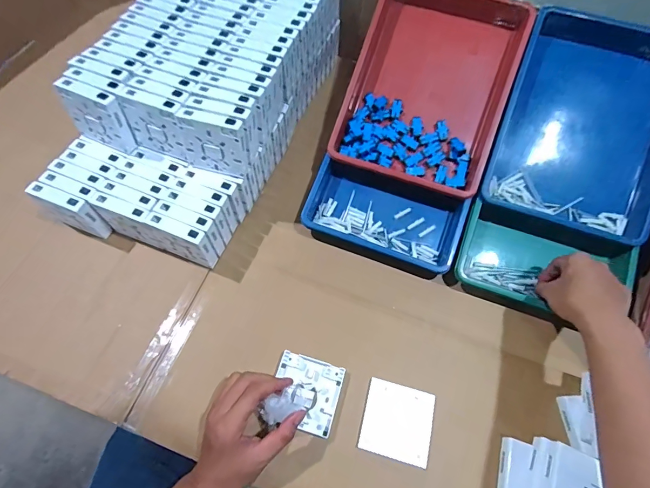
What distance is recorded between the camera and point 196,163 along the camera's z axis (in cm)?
53.1

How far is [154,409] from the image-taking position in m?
0.478

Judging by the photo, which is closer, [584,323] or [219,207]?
[584,323]

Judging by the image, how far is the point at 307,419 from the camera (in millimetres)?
466

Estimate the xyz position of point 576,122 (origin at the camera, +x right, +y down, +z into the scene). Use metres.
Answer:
(0.387, -0.187, 0.557)

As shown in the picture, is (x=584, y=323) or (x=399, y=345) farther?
(x=399, y=345)

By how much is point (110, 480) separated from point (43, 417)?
882mm

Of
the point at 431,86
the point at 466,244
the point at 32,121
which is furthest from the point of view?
the point at 32,121

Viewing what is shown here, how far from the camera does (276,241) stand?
22.77 inches

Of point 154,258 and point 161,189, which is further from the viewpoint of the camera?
point 154,258

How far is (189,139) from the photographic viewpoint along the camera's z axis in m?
0.494

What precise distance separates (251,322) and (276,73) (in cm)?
35.7

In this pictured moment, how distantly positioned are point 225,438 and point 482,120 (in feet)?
1.858

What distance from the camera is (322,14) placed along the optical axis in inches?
23.42

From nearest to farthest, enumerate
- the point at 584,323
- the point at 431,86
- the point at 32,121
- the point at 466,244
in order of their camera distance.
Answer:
the point at 584,323, the point at 466,244, the point at 431,86, the point at 32,121

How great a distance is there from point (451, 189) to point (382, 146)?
12.9 centimetres

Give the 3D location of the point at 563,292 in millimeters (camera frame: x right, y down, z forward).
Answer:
(295, 60, 449)

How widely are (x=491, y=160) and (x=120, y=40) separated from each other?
1.862ft

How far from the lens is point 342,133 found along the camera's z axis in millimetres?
581

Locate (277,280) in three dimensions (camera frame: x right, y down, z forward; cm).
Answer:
(-7.3, 5.6, 55.6)

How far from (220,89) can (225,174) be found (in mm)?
115

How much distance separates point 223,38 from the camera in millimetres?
530

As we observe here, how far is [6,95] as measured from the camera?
2.301 ft
